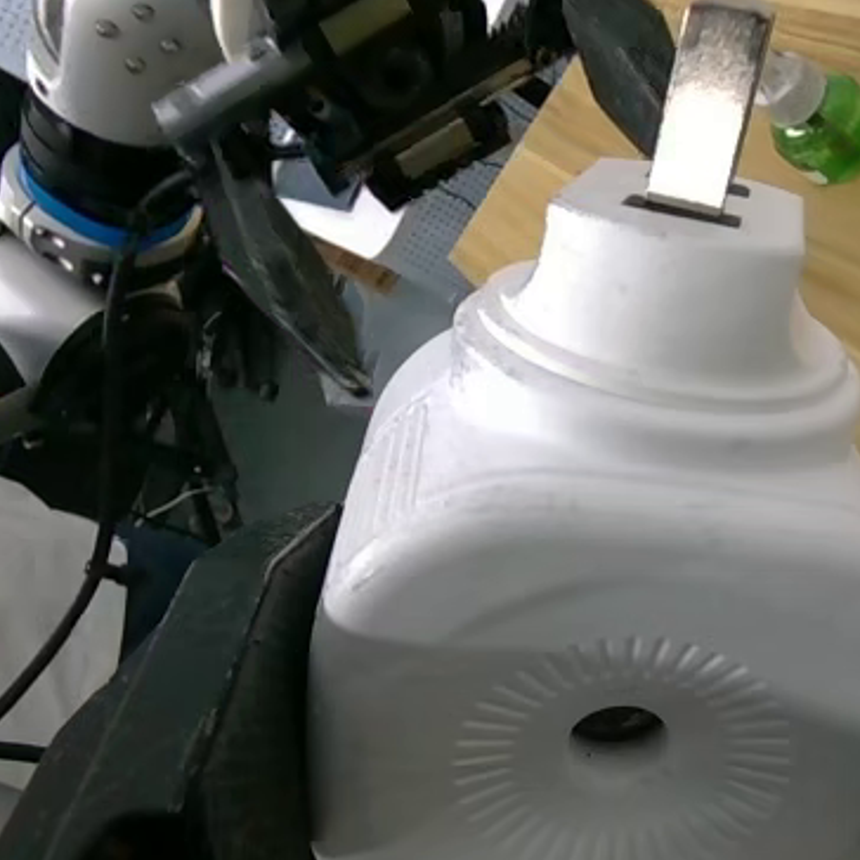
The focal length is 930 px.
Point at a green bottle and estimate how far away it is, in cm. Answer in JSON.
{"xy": [825, 116], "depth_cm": 39.1}
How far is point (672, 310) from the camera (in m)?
0.070
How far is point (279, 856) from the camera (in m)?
0.072
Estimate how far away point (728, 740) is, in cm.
7.6
